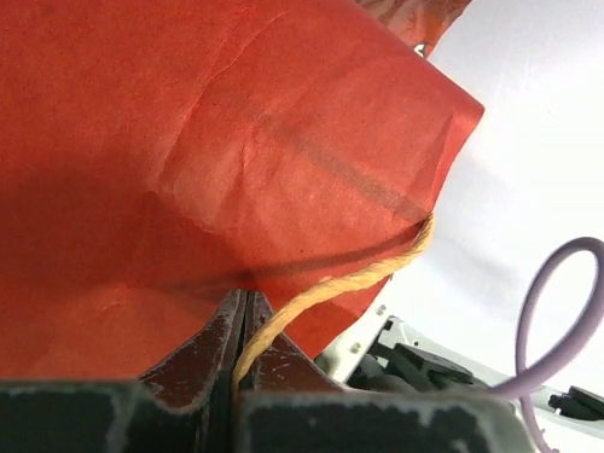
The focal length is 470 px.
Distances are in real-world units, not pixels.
The estimated distance from the point at <408, 443> to the point at <591, 181> is 78.9 cm.
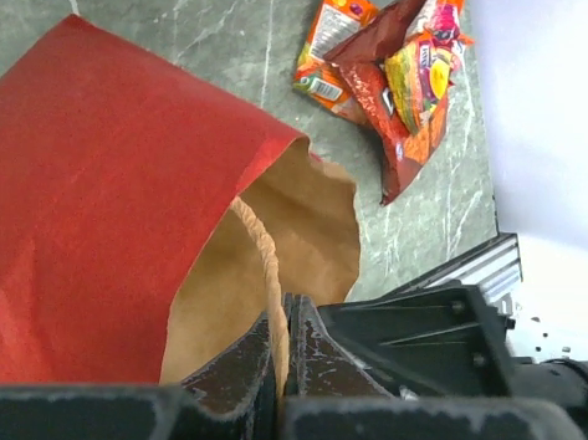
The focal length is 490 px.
The estimated distance from the point at <367, 255> to the point at <408, 369> is 42.6 cm.
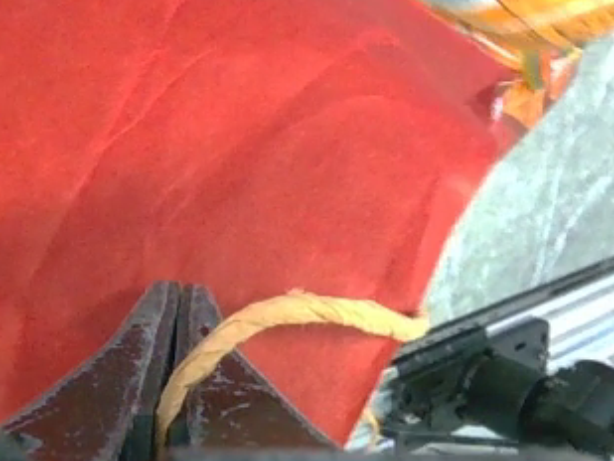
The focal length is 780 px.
The estimated distance from the point at <529, 108> to the point at <348, 38> is 47.3 cm.
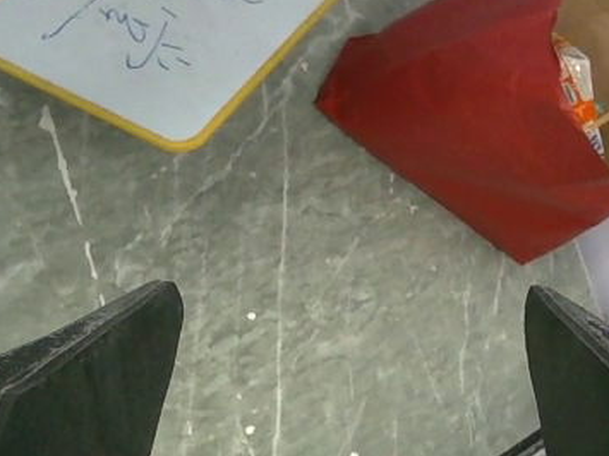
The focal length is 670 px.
The estimated distance from the point at <150, 405> to the point at <275, 366> is 46.2 cm.
